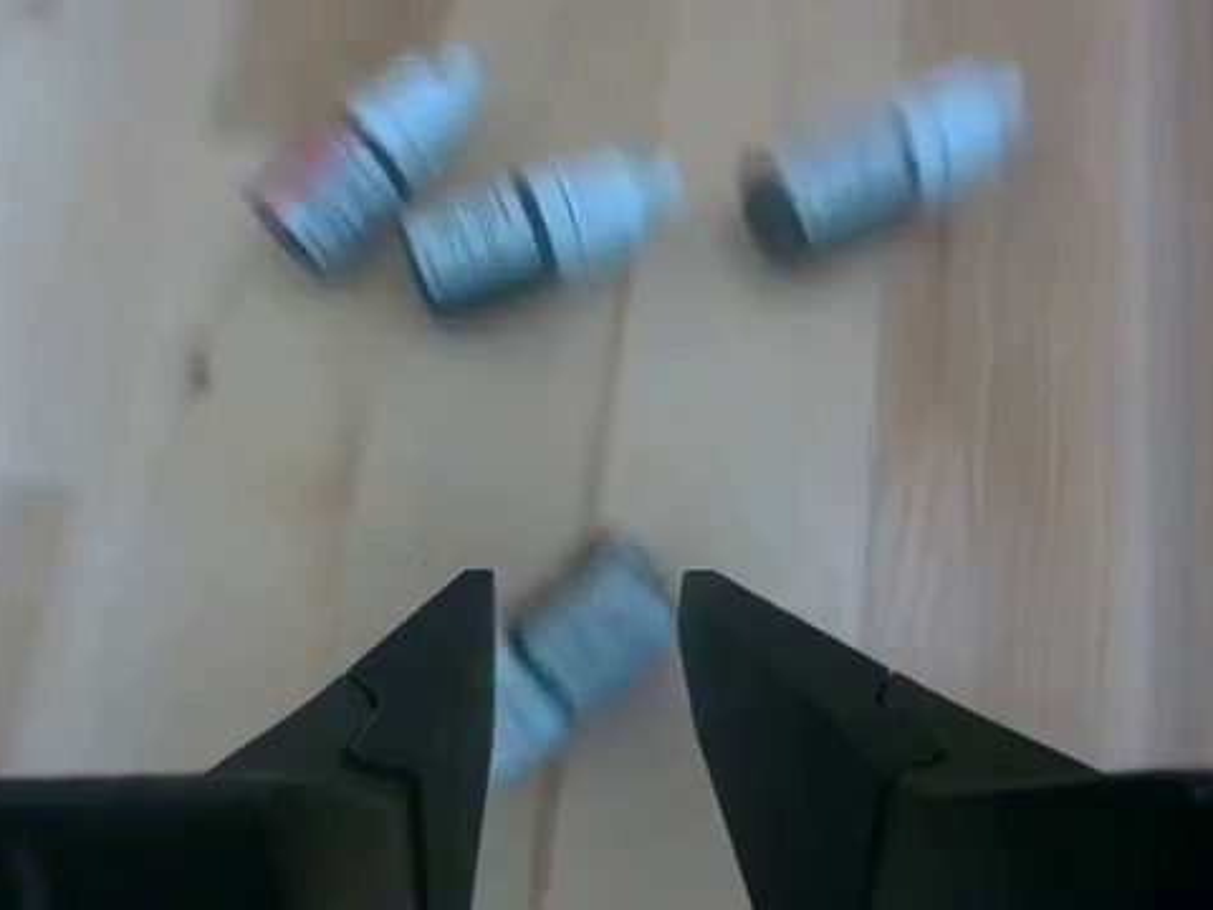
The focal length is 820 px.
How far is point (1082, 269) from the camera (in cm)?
14.1
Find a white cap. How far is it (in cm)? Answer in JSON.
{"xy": [415, 109], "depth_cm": 14.3}
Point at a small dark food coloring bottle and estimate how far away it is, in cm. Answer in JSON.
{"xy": [830, 188], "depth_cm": 13.0}
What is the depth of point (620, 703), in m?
0.133
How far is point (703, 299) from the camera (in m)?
0.147
